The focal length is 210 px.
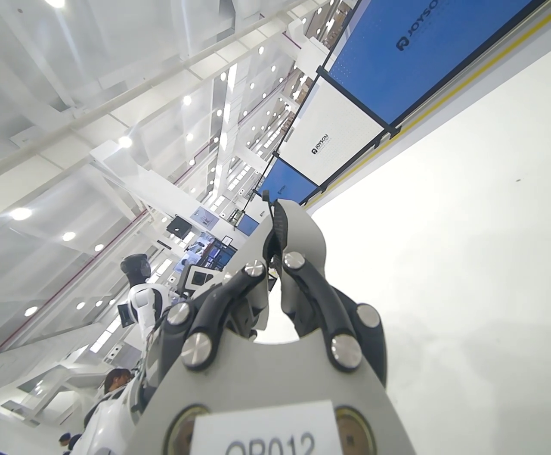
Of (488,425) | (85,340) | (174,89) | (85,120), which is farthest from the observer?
(85,340)

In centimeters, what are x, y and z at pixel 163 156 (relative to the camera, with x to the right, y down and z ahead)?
(-353.0, -188.5, 586.4)

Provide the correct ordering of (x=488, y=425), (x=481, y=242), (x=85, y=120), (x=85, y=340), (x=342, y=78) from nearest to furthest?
(x=488, y=425)
(x=481, y=242)
(x=342, y=78)
(x=85, y=120)
(x=85, y=340)

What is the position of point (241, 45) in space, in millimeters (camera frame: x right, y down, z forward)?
(-1048, -4885, 5423)

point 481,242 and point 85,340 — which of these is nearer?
point 481,242

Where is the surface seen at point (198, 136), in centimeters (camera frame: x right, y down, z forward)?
(-262.2, -267.4, 631.5)

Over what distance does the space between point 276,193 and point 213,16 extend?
197.44 inches

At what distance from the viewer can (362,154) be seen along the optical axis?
101.28 inches

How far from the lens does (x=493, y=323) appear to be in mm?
147

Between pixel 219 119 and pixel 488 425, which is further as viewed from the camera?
pixel 219 119

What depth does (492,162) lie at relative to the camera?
231 mm

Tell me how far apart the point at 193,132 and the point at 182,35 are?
2.321 m

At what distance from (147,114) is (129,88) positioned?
725mm

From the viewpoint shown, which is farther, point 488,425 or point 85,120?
point 85,120

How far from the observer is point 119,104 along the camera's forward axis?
4.363m

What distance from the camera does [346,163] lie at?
2.775 meters

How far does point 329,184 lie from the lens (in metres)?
3.190

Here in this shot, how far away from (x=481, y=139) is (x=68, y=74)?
5.941m

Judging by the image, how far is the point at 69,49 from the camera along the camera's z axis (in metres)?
3.345

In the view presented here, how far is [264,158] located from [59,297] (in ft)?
22.404

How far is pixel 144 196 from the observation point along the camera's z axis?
5.022m

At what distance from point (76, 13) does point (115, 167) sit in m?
2.620

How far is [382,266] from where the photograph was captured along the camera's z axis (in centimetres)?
28.2
